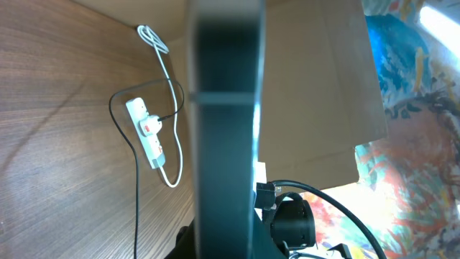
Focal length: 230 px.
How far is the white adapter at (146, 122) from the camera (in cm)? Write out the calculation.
True size ≈ 20.5 cm
Endpoints: (137, 98), (163, 164)
Apparent size = √((163 - 137)² + (164 - 98)²) = 71 px
Depth = focal length × true size / apparent size = 230 × 20.5 / 71 = 66.4 cm
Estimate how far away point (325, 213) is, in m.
2.37
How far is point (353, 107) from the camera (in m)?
0.93
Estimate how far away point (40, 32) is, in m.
0.42
